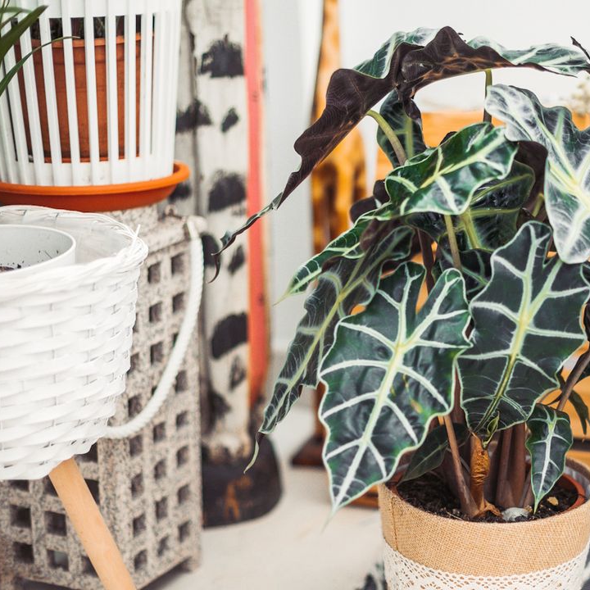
Teleop here, how wide is the terracotta pot near column 84, row 96 so I can set the jaws in metres? Answer in JSON. -> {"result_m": 0.12}
Judging from the image, how far is the terracotta saucer near column 88, row 192 from the terracotta pot near column 84, row 96 in metres? Answer in JSON. -> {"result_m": 0.08}
